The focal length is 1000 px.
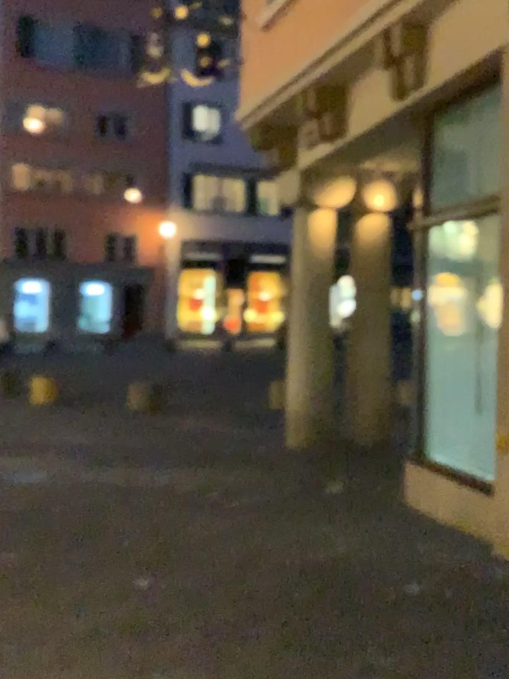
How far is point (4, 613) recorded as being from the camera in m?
4.52

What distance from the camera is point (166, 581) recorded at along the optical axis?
505 cm

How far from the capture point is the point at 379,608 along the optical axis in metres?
4.53

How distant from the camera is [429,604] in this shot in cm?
458

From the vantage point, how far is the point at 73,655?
3.96 m
